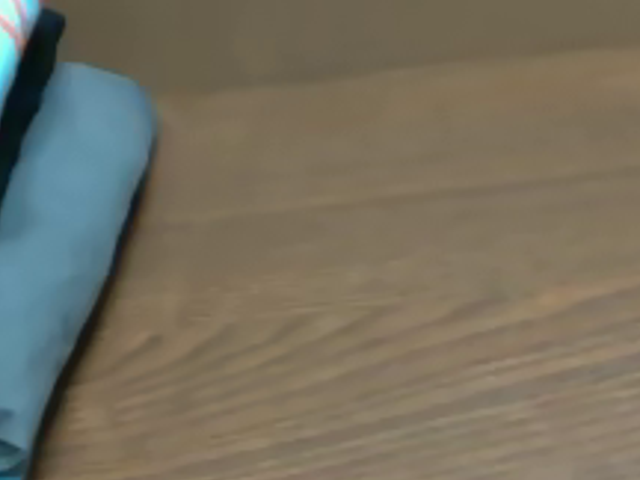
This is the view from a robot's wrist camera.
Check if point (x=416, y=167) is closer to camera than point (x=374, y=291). no
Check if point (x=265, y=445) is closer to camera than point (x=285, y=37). yes
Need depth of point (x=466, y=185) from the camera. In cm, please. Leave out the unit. 48.7
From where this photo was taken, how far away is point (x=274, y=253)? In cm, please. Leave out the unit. 44.9
